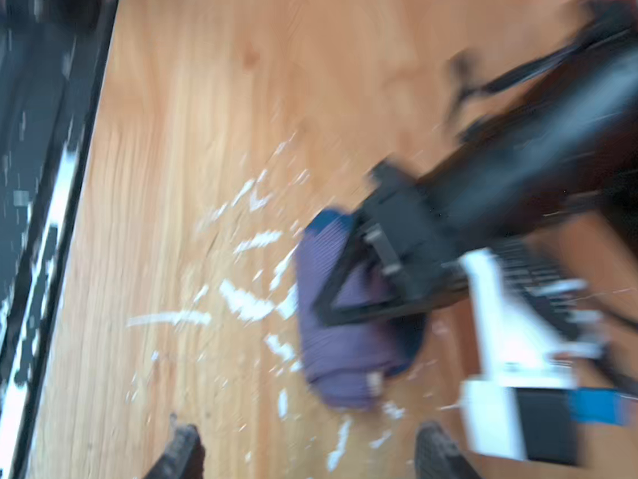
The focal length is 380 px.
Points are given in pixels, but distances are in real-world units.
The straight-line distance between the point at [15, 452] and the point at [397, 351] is 218 mm.
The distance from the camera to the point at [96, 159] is 266 mm.
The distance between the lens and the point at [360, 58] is 395 mm.
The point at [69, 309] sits 229 mm from the camera.
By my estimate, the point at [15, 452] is 201 mm from the camera.
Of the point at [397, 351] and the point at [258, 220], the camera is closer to the point at [397, 351].
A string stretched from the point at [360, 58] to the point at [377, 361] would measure 294 mm.
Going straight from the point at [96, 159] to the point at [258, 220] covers 121 mm.
